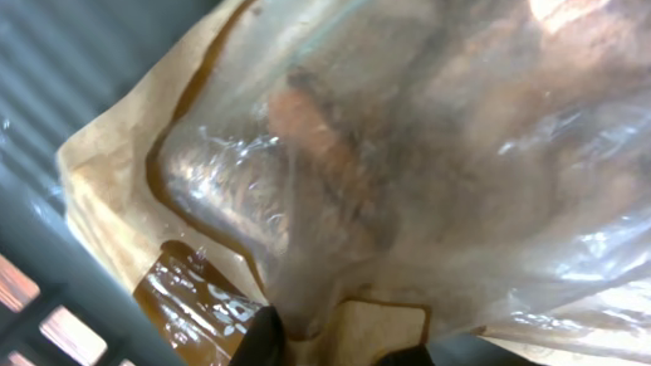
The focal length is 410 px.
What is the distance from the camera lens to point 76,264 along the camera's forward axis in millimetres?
169

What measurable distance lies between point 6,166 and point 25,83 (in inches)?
1.50

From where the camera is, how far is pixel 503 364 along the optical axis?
0.508 ft

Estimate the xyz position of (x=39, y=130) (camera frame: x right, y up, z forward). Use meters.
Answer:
(-0.108, 0.020, 0.150)

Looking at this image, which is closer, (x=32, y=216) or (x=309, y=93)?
(x=309, y=93)

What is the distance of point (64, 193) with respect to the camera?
0.520ft

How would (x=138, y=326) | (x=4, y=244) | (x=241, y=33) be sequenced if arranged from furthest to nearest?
(x=138, y=326), (x=4, y=244), (x=241, y=33)

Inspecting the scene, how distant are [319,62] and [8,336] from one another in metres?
0.15

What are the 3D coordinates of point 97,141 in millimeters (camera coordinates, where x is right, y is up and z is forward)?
(-82, 15, 144)

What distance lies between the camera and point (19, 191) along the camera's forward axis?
0.527 feet

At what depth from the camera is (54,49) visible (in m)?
0.14

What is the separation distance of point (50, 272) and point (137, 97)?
8.7 centimetres

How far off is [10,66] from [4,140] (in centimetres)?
3.1

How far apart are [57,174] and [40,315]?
0.06 m

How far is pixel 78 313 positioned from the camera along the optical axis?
0.16m

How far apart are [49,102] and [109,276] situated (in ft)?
0.25

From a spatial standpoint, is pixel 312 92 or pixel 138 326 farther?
pixel 138 326

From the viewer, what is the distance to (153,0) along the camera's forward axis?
0.13 m

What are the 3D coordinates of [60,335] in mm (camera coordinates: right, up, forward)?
(-104, -60, 155)

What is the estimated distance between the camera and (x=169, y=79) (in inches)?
5.28

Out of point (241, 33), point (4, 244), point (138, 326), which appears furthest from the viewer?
point (138, 326)

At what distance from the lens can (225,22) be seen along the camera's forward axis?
4.89 inches

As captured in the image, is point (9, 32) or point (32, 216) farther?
point (32, 216)
